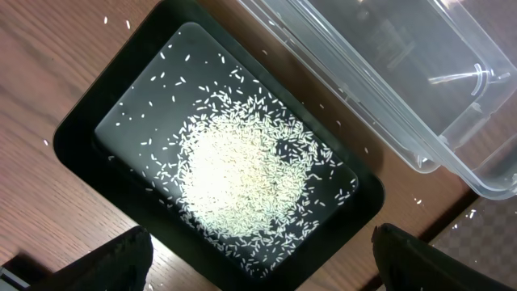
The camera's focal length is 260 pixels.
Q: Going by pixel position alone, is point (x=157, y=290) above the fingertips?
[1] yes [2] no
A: [2] no
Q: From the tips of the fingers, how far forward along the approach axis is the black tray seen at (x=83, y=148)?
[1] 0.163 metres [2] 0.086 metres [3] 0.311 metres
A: [1] 0.163 metres
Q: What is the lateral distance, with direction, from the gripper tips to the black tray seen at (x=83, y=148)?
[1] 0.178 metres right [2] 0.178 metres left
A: [2] 0.178 metres left
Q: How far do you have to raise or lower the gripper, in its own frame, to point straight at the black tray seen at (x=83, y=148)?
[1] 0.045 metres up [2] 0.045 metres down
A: [2] 0.045 metres down
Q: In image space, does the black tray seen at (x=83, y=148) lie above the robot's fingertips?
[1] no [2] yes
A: [2] yes
